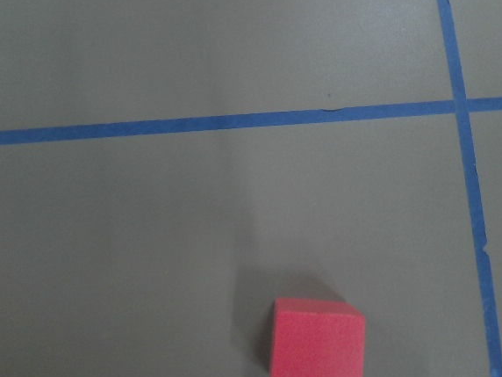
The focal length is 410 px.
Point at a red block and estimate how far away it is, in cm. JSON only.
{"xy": [319, 334], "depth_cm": 22.9}
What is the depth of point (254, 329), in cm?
27.4
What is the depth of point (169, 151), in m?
0.288
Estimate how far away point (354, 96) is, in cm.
29.8
